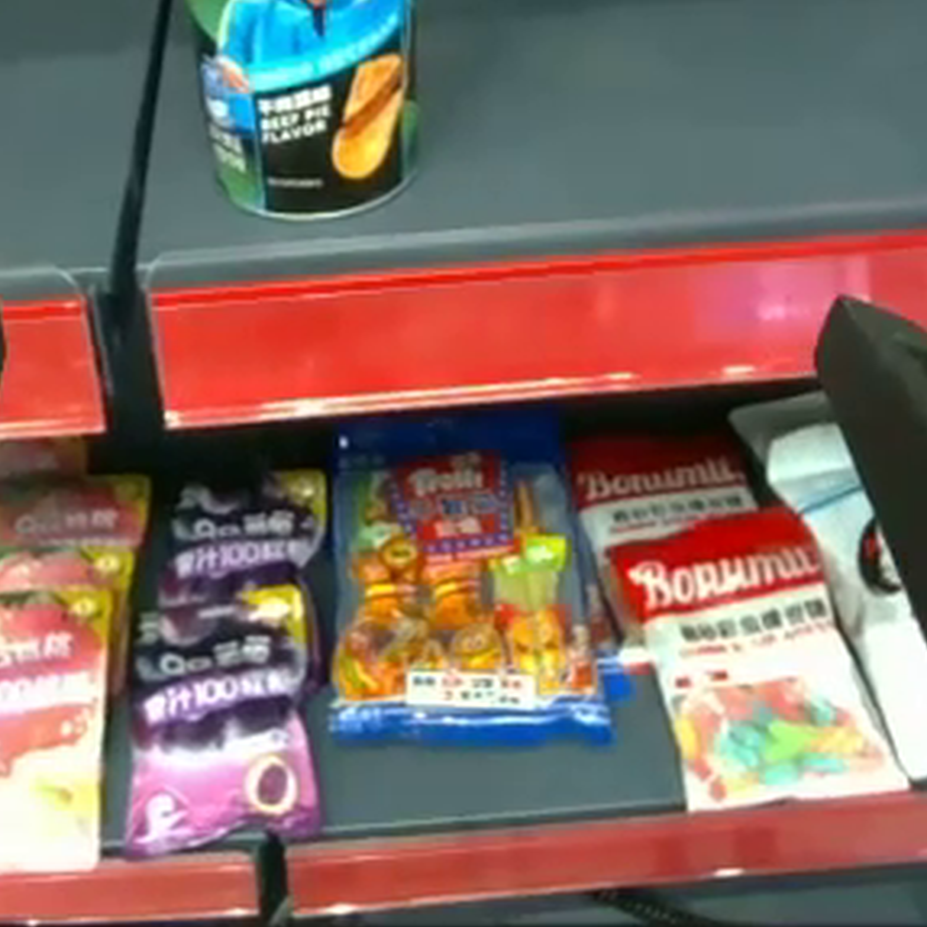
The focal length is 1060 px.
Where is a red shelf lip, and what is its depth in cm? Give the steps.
Pixel: (502, 331)
Edges: (761, 242), (771, 380)
Size in pixels = sqrt((771 - 761)^2 + (380 - 242)^2) = 138 px
Physical size: about 4.0 cm
Distance from the camera = focal length * physical size / size in pixels = 1060 * 4.0 / 138 = 30.7 cm
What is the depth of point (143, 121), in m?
0.366
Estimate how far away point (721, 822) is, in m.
0.587
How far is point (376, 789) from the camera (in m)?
0.597
